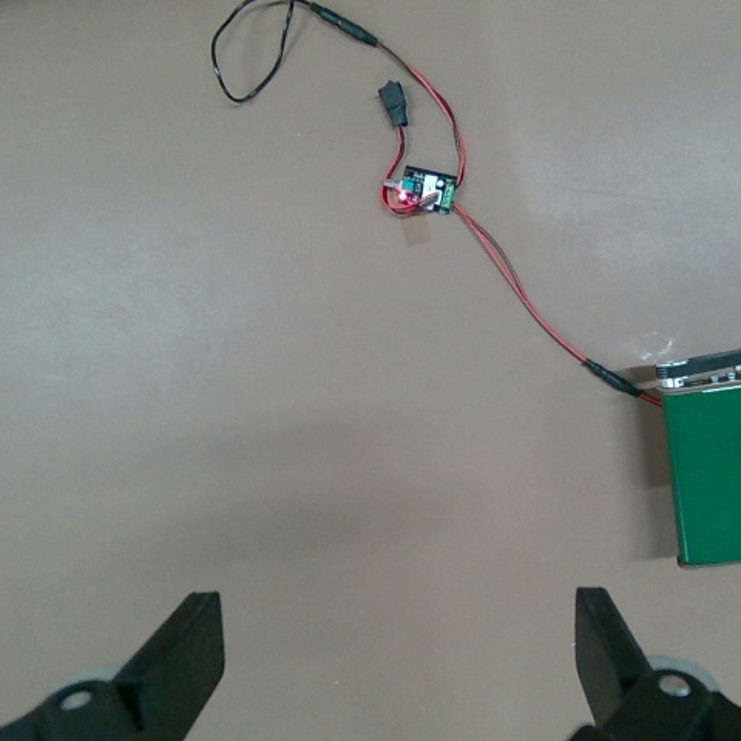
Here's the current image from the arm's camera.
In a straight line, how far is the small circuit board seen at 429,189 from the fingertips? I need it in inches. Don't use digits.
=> Eighteen inches
